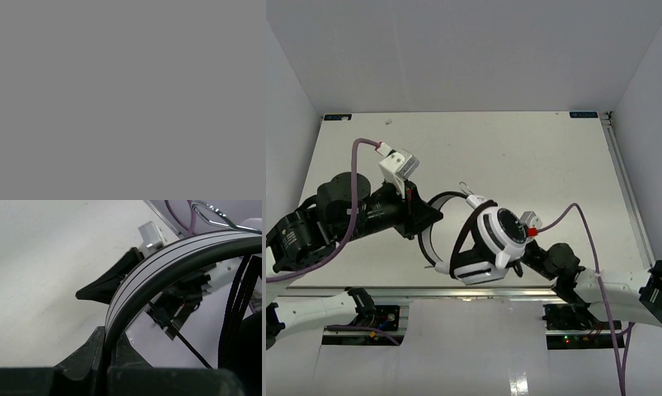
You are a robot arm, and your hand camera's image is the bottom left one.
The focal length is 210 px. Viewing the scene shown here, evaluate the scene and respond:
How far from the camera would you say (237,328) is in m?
0.17

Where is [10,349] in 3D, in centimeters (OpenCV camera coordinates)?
(-25.6, 11.0, 43.2)

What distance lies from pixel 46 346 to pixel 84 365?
431 mm

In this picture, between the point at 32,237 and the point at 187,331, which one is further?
the point at 187,331

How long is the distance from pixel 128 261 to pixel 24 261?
0.973 ft

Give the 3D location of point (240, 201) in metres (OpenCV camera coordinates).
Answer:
(0.329, -0.289, 0.667)

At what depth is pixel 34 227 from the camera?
54.5cm

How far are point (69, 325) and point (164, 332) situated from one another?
0.27 meters

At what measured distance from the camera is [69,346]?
0.49m

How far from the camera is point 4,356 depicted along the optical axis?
1.387 feet

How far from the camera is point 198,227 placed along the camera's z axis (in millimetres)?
801

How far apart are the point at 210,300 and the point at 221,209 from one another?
0.972 ft

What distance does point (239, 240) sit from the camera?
0.304 feet

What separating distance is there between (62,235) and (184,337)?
0.46 m

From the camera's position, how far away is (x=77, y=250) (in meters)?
0.58

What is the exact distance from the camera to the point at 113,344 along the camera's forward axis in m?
0.11

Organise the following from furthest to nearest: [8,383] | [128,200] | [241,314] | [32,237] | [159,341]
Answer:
[128,200] > [159,341] > [32,237] > [241,314] > [8,383]

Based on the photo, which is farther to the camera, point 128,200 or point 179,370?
point 128,200

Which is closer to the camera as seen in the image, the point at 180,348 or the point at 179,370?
the point at 179,370

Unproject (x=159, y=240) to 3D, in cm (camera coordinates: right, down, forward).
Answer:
(3.9, -8.1, 30.7)

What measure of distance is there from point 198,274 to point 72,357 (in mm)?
362

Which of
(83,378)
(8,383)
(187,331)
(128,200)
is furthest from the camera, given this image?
(128,200)

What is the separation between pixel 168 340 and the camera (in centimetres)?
61.6
